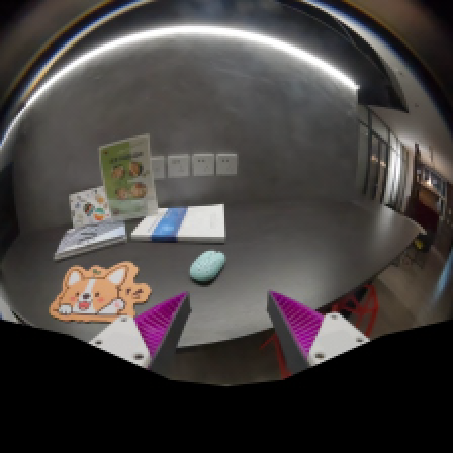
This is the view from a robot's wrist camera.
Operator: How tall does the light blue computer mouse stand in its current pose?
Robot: 0.034 meters
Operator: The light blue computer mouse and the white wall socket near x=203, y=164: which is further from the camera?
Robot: The white wall socket
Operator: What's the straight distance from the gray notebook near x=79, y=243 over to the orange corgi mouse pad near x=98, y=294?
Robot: 0.281 meters
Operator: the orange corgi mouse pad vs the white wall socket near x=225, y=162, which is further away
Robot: The white wall socket
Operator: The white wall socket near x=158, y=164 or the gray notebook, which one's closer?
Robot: The gray notebook
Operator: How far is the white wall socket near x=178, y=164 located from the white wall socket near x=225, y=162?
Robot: 0.196 meters
